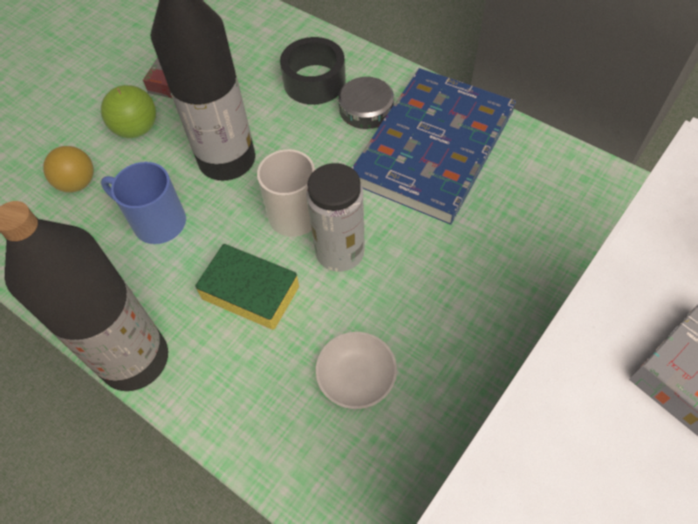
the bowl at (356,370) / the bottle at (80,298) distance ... 13.0 in.
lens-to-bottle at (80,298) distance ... 23.0 in.
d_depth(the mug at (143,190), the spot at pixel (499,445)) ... 19.8 in.
